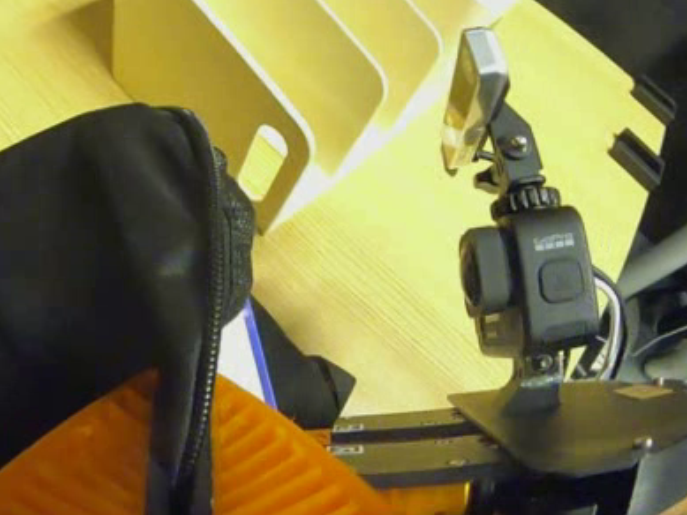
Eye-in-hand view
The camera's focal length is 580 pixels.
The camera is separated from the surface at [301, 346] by 42.5 centimeters.
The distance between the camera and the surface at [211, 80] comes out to 36.4 centimeters.
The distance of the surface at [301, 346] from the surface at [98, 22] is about 40.2 centimeters.
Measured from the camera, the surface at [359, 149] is 51.5 centimeters away.
